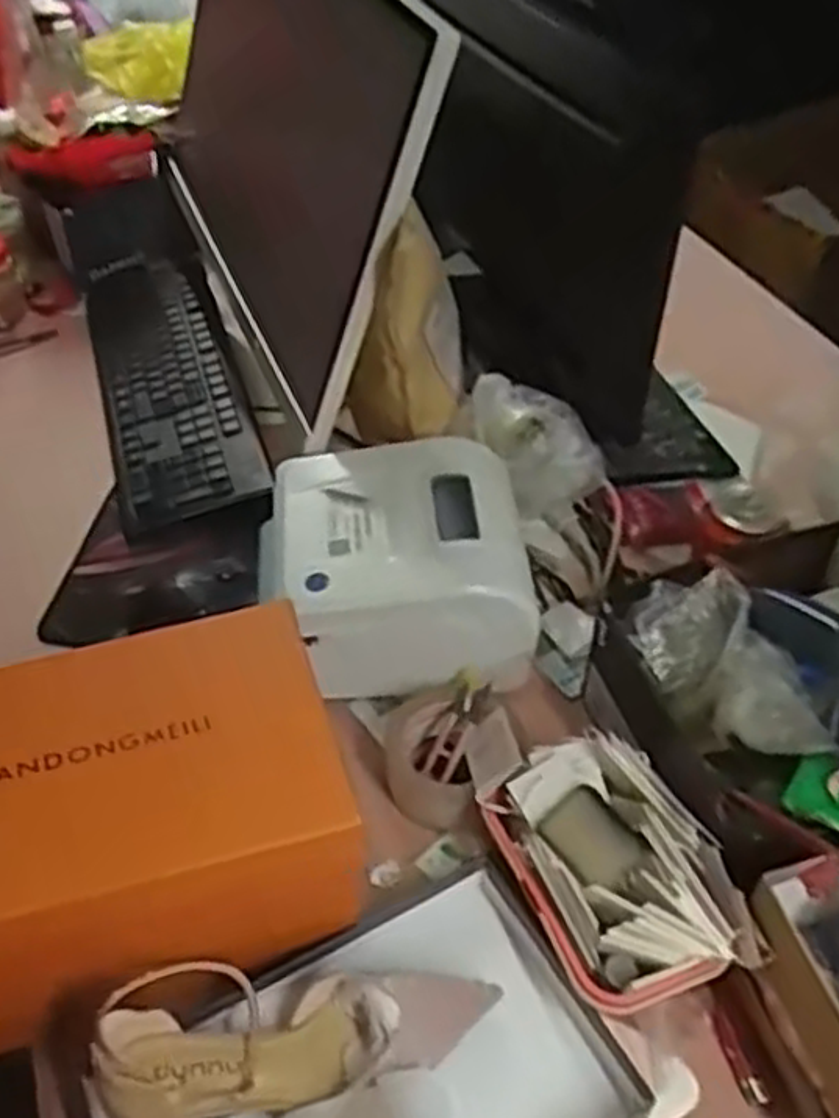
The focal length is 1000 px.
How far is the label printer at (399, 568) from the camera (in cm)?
79.0
